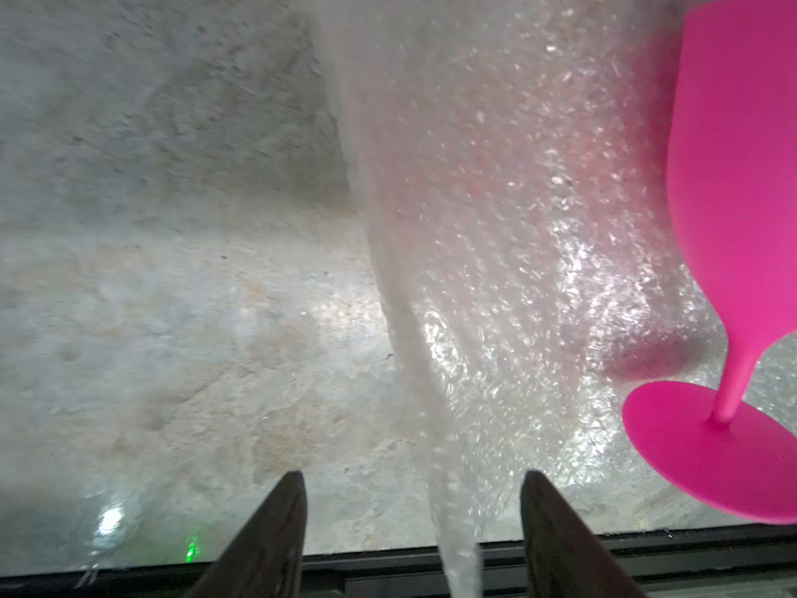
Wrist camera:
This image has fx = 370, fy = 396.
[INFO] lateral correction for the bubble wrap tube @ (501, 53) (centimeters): 3.3 to the right
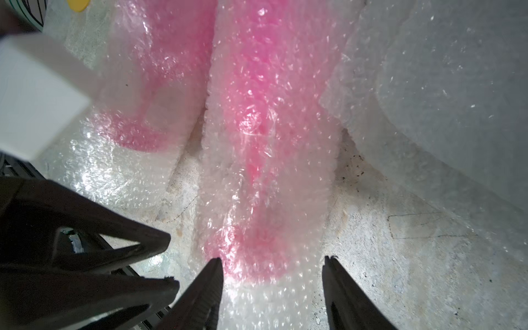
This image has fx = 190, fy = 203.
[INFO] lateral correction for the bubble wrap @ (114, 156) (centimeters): 14.9 to the left
